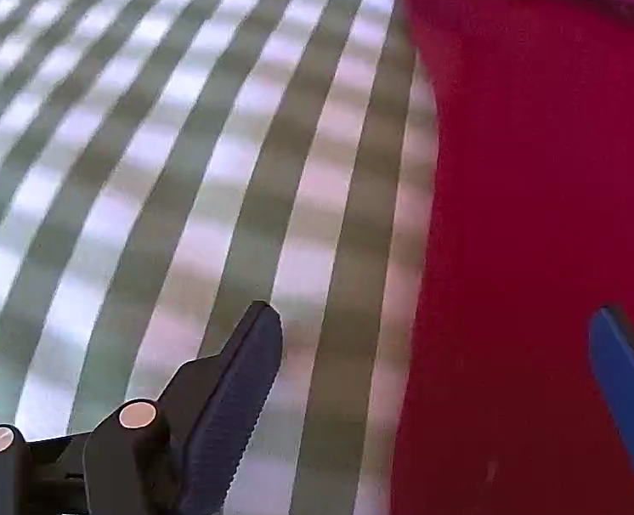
- So how far away from us is the spot at pixel (x=230, y=23) in this picture?
(a) 19.6 cm
(b) 41.7 cm
- (a)
- Estimate how far from the lens the green-and-white checked bedsheet at (x=55, y=88) is.
(a) 17.1 cm
(b) 35.7 cm
(c) 8.2 cm
(d) 3.9 cm
- (a)
- From the camera, how far is the spot at pixel (x=123, y=8)?
(a) 37.9 cm
(b) 19.8 cm
- (b)
- Does the spot at pixel (x=93, y=186) or the spot at pixel (x=468, y=105) sit farther from the camera?
(a) the spot at pixel (x=93, y=186)
(b) the spot at pixel (x=468, y=105)
- (b)
- Between the spot at pixel (x=468, y=105) and the spot at pixel (x=93, y=186), what's the distance?
(a) 13.2 cm
(b) 28.8 cm
(c) 42.5 cm
(d) 19.5 cm
- (a)
